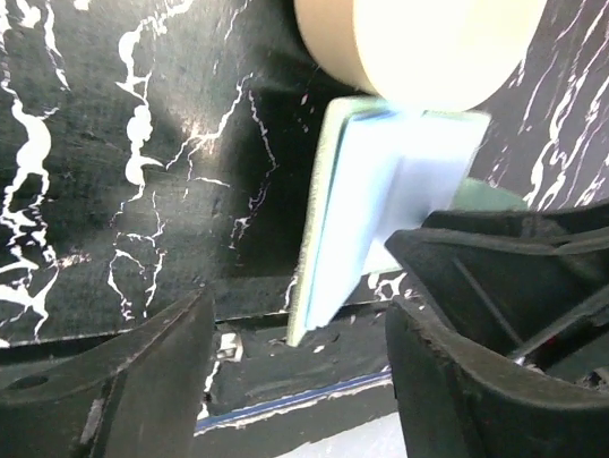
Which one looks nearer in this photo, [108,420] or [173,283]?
[108,420]

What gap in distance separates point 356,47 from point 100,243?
0.117 m

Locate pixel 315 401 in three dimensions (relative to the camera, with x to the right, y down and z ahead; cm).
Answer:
(0.8, 12.2, 30.8)

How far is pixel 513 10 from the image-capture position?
19.2 cm

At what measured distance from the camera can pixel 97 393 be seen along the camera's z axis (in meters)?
0.070

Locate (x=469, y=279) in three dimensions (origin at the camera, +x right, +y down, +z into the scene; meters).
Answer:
(0.075, 0.023, 0.201)

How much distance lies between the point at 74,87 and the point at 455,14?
0.166 metres

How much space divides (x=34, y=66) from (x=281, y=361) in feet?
0.664

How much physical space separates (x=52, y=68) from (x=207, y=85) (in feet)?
0.168

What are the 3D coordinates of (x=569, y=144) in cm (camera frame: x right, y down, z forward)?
(21.5, -6.8, 36.1)

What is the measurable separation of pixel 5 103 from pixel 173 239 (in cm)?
7.7

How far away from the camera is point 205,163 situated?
180mm

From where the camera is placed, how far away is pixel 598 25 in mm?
303

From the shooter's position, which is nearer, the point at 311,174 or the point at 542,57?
the point at 311,174

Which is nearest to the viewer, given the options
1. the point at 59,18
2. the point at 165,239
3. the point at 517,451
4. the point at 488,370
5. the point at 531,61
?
the point at 517,451

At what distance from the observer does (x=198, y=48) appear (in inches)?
6.23

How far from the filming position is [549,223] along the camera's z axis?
23.3 centimetres

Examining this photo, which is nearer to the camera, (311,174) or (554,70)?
(311,174)

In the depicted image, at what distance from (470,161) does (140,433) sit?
23.7 centimetres

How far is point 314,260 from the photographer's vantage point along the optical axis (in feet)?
0.620

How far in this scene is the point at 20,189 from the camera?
0.145 meters

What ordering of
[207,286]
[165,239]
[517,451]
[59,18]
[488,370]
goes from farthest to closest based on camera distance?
[207,286] > [165,239] > [59,18] > [488,370] > [517,451]

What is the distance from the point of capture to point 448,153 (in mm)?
248
